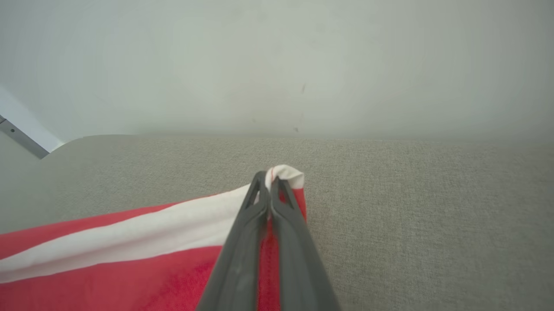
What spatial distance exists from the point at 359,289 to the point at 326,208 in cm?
6.5

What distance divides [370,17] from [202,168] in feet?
0.941

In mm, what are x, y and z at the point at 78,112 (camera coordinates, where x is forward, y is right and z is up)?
(676, -652, 195)

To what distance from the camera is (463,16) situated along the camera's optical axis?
0.771ft

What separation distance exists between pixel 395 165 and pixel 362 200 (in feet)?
0.178

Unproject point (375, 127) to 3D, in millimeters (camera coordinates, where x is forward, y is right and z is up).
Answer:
(373, 173, 77)

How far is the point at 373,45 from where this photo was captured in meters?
0.289

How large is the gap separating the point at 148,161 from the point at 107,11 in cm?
32.6

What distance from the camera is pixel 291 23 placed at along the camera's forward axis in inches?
11.90

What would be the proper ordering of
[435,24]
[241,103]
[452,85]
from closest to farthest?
[435,24]
[452,85]
[241,103]

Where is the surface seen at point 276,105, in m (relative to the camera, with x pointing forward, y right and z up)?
(0.409, -0.001, 0.127)

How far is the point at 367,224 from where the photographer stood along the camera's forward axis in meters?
0.162

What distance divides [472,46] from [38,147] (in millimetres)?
1437

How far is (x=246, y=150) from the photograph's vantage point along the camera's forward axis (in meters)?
0.274

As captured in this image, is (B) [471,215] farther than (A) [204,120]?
No

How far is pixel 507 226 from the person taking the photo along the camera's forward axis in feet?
0.447

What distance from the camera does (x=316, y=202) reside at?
18.7 centimetres

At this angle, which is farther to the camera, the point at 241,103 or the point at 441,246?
the point at 241,103

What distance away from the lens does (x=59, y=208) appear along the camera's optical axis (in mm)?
268

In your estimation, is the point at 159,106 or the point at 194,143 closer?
the point at 194,143

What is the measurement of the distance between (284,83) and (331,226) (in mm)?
287

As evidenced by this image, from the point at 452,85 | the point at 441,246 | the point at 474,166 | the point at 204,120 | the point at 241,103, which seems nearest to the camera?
the point at 441,246

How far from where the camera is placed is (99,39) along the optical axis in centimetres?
43.6
